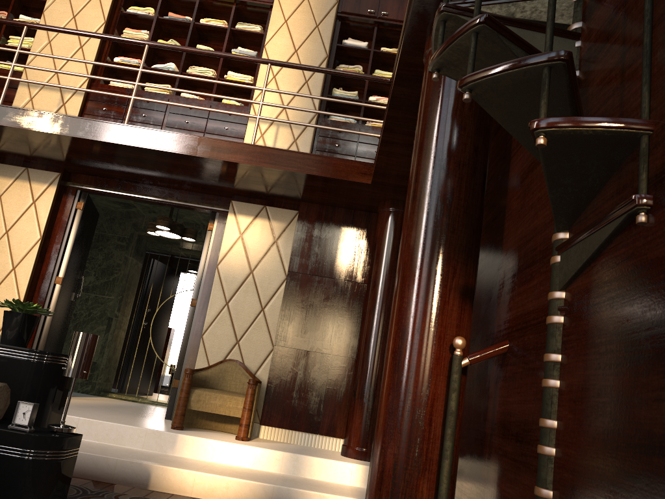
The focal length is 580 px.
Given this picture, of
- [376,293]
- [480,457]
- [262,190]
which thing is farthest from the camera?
[262,190]

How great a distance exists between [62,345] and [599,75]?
5305 millimetres

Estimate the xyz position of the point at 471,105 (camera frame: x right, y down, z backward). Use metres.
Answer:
(0.54, -0.56, -2.25)

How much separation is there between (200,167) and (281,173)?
0.67 meters

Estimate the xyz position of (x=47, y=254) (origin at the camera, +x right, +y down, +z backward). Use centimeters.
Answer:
(-244, 4, -494)

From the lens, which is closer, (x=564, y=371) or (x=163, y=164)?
(x=564, y=371)

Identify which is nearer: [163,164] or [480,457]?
[480,457]

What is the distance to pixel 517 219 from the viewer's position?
6.83ft

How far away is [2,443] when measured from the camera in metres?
2.10

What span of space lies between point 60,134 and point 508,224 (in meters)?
3.49

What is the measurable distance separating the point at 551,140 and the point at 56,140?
407 cm

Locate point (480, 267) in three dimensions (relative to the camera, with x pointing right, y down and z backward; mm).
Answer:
(647, 78, -2511)

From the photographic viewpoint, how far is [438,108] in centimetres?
227

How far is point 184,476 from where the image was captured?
3275mm

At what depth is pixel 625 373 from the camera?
1.16 m

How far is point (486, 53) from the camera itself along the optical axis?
1567 millimetres

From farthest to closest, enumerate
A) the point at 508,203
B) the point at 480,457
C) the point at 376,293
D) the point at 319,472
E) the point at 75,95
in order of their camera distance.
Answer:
1. the point at 75,95
2. the point at 376,293
3. the point at 319,472
4. the point at 508,203
5. the point at 480,457

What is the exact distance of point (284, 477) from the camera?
3612 mm

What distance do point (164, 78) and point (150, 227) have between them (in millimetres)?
1463

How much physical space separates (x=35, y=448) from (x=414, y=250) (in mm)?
1569

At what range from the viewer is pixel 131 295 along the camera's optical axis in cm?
666

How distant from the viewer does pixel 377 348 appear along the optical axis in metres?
4.19

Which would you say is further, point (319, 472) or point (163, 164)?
point (163, 164)
